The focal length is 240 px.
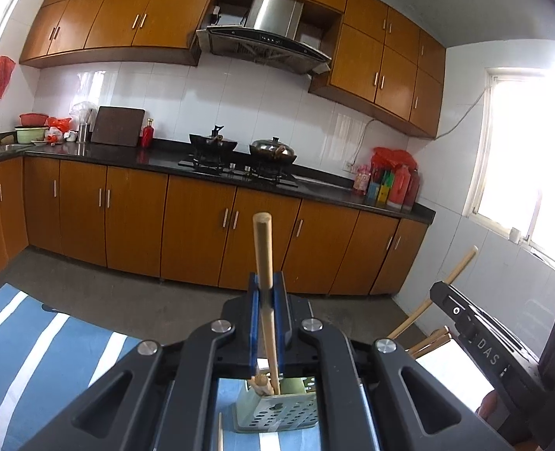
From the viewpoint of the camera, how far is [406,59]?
54.77 inches

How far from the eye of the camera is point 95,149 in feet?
3.92

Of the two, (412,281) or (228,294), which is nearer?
(228,294)

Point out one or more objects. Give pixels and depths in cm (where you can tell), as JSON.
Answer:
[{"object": "wooden chopstick", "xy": [263, 250], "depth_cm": 10.1}, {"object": "pale green perforated utensil holder", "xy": [278, 411], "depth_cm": 22.4}, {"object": "loose chopstick", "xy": [220, 445]}]

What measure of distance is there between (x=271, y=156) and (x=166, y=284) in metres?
1.09

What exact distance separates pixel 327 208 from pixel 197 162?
86.6cm

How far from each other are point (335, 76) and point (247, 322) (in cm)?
171.0

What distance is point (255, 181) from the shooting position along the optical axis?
134.8 cm

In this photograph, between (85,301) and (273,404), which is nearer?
(273,404)

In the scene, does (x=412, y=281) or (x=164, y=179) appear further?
(x=412, y=281)

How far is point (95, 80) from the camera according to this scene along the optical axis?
1.27 meters

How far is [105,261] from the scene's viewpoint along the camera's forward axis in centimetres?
126.5

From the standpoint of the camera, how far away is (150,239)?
1.29 meters

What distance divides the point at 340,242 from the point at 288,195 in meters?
0.50

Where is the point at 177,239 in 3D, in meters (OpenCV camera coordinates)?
(-0.590, 0.086, 1.330)

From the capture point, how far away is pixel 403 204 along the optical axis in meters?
1.87

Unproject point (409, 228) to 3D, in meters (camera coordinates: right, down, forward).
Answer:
(1.051, 0.027, 1.689)

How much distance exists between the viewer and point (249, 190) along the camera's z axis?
4.343 feet
